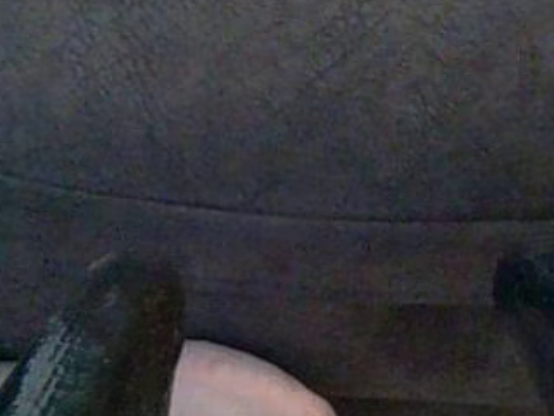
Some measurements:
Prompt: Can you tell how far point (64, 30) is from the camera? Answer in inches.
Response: 10.3

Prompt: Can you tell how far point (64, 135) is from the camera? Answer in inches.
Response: 10.0

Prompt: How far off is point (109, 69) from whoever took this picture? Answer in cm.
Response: 25.5

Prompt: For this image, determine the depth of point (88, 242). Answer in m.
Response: 0.267

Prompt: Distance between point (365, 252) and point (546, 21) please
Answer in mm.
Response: 100

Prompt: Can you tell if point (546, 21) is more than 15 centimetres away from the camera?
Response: Yes.

